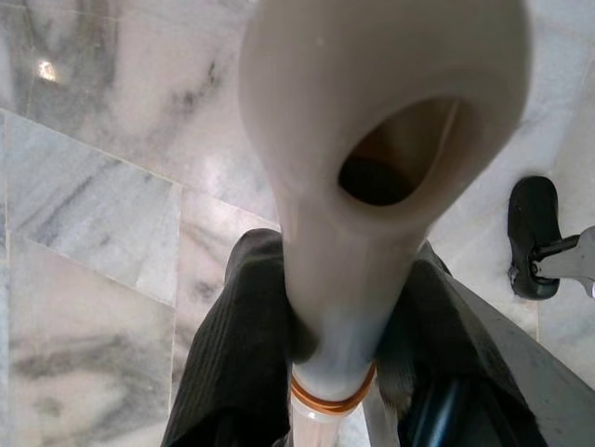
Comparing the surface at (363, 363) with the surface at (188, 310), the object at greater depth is the surface at (188, 310).
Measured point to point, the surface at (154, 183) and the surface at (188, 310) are twenty-four centimetres apart.
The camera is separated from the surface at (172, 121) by sixty-five centimetres.
